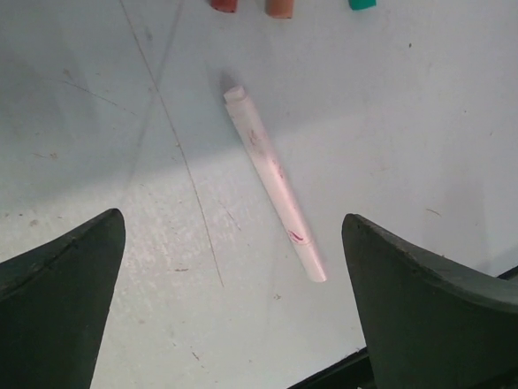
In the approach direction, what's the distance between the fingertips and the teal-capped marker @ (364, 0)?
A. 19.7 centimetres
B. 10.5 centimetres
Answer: B
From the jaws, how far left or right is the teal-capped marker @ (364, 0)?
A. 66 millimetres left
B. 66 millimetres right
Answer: B
